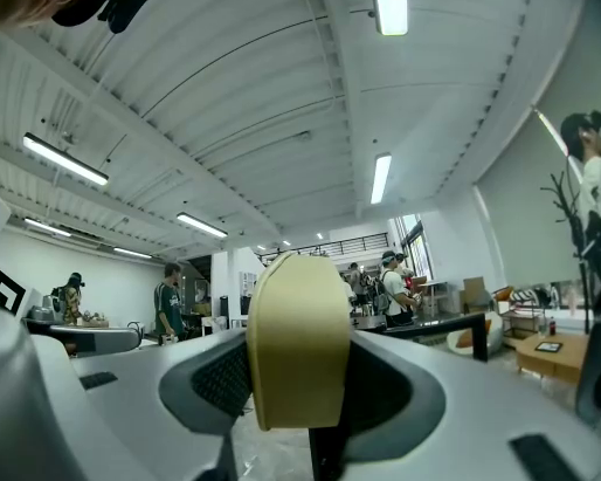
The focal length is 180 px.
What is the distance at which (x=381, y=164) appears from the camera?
1867 millimetres

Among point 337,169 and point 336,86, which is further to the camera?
point 337,169

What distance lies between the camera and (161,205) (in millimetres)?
2723

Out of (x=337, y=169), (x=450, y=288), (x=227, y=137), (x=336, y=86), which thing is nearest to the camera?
(x=336, y=86)

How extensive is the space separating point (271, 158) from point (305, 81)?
1041 mm

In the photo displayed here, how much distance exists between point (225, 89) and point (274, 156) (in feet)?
3.23

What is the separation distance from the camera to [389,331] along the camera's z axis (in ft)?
1.81

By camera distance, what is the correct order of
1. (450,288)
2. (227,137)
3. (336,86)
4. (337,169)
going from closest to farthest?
(336,86) → (227,137) → (337,169) → (450,288)

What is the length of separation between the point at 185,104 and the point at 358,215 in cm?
339.9

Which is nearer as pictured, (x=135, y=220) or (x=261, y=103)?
(x=261, y=103)

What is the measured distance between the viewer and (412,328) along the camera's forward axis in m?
0.52

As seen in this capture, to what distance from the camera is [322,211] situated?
373.5cm

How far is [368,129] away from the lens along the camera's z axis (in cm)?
177.4

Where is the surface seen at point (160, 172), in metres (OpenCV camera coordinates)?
(-1.918, -0.950, 1.985)

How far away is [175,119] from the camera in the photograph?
136.1cm

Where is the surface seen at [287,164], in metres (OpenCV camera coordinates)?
(-0.179, -1.020, 2.268)

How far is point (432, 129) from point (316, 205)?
2.31 m

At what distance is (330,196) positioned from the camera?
3.15 metres

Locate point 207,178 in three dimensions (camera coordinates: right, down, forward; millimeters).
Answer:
(-1253, -846, 2171)

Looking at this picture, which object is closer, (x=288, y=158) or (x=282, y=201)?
(x=288, y=158)

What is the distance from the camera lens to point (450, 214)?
2.98 m

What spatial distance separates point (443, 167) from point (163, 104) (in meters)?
3.90

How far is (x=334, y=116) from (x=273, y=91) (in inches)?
26.49
